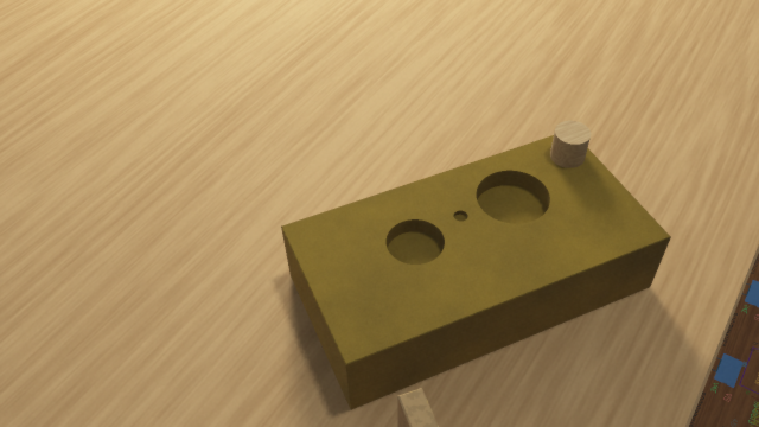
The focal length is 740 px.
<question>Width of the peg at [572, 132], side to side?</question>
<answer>0.9 inches</answer>
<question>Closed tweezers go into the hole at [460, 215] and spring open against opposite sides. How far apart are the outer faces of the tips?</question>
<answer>0.3 inches</answer>
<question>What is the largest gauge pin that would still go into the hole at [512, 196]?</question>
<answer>1.8 inches</answer>
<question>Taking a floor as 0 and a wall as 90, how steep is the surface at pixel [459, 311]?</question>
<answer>1 degree</answer>
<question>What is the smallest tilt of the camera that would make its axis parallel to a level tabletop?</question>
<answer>48 degrees</answer>
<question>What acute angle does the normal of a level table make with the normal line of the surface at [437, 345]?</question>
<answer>90 degrees</answer>
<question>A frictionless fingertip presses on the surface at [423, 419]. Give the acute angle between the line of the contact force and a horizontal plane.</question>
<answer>90 degrees</answer>
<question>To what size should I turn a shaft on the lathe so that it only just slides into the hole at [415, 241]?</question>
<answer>1.4 inches</answer>
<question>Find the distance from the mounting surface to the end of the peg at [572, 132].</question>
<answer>0.8 inches</answer>
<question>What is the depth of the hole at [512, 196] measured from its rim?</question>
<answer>0.6 inches</answer>
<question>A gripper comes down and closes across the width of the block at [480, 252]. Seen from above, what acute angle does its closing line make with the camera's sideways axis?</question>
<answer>68 degrees</answer>
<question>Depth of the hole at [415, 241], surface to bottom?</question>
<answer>0.5 inches</answer>
